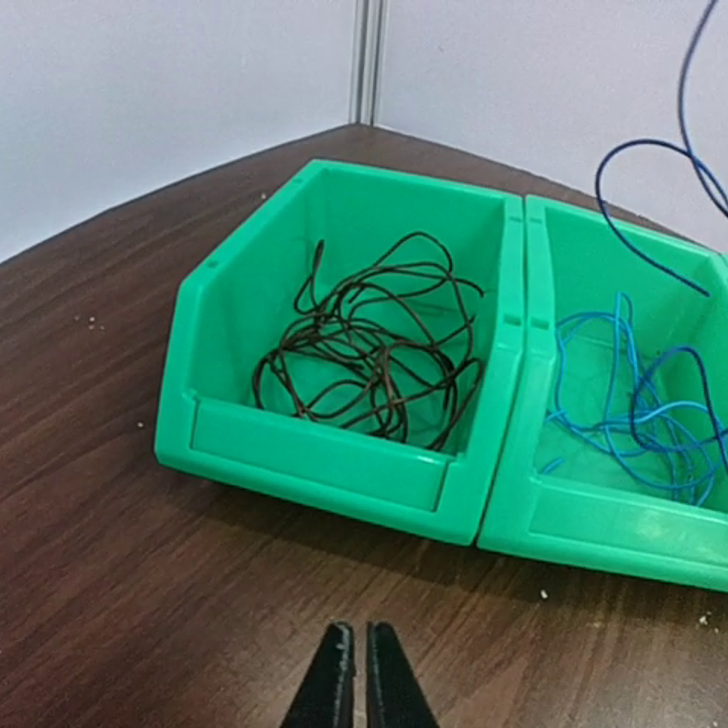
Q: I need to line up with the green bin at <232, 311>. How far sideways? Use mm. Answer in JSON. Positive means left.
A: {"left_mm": 52}
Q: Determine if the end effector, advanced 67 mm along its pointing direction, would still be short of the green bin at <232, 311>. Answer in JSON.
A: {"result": true}
